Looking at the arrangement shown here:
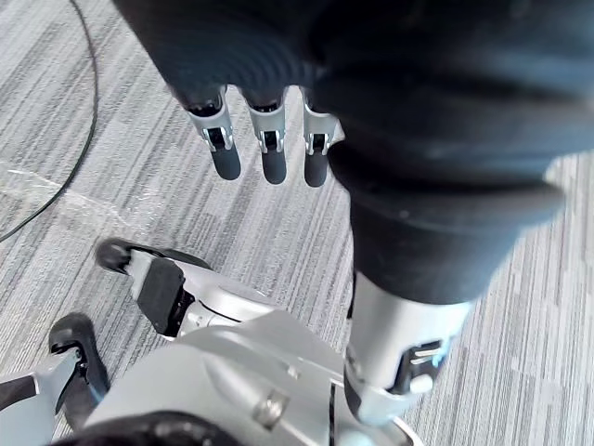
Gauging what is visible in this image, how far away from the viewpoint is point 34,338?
460 mm

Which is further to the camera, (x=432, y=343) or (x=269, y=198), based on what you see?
(x=269, y=198)

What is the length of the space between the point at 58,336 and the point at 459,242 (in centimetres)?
61.6

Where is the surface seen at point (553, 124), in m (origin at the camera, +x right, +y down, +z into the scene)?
(0.039, -0.017, 0.045)

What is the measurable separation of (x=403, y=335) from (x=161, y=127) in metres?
0.63

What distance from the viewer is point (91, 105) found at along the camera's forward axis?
53.1 cm

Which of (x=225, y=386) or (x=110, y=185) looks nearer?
(x=225, y=386)

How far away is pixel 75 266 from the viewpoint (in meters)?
0.49

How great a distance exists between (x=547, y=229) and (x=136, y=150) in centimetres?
133.2

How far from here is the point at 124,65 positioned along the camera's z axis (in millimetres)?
561

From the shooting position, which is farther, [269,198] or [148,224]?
[269,198]

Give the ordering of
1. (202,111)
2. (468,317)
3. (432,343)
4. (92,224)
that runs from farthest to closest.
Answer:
(468,317) > (92,224) > (202,111) > (432,343)

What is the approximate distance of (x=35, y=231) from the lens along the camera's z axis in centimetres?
47.8

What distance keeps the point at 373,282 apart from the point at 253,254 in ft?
1.76

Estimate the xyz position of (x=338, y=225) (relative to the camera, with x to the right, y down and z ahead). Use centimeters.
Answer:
(8.1, -1.5, 69.4)

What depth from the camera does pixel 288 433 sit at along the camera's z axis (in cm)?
12.8

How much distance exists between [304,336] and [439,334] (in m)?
0.17

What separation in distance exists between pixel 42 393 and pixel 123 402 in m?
0.37

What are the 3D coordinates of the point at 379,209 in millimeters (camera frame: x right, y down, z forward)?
(16, -5, 62)

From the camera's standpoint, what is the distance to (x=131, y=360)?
1.665 feet

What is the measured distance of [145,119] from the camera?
1.842 ft

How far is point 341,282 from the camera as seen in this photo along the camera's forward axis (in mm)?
675

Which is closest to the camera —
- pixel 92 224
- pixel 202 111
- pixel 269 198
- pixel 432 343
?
pixel 432 343
